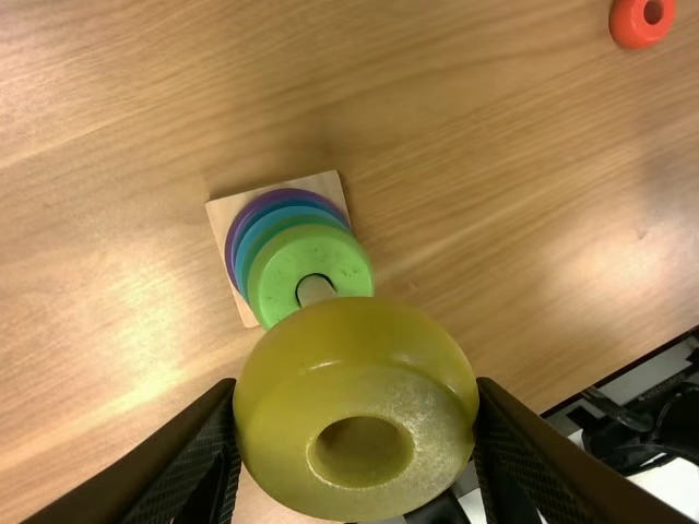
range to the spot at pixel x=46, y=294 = 258mm
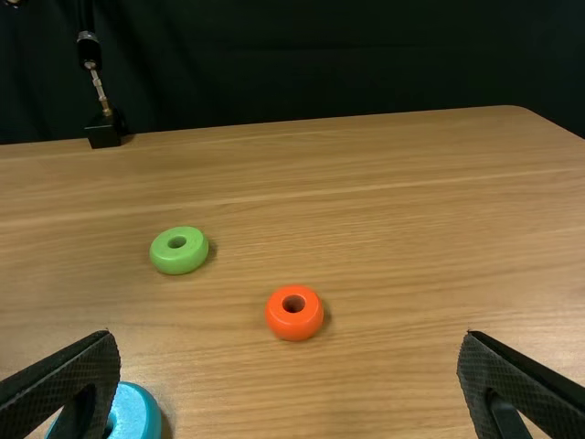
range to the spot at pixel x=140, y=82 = 666mm
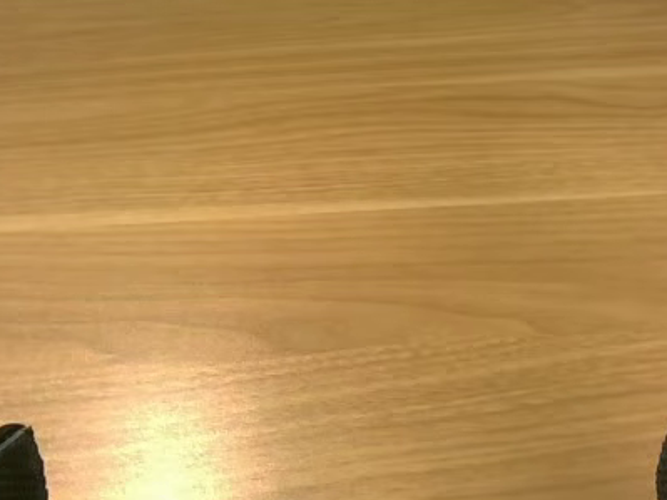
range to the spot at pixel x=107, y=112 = 370mm
